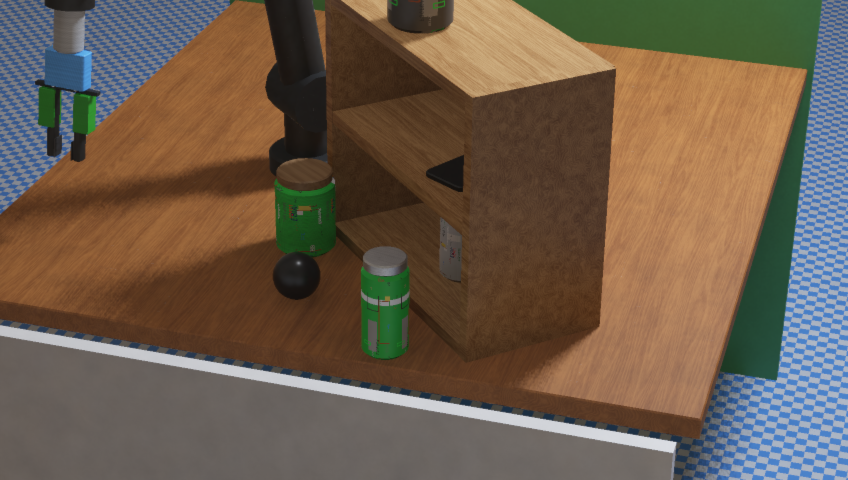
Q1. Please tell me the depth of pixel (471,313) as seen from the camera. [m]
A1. 2.33

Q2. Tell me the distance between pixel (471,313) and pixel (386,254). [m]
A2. 0.13

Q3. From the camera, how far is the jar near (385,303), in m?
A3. 2.32

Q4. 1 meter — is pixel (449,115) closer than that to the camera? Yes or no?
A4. no

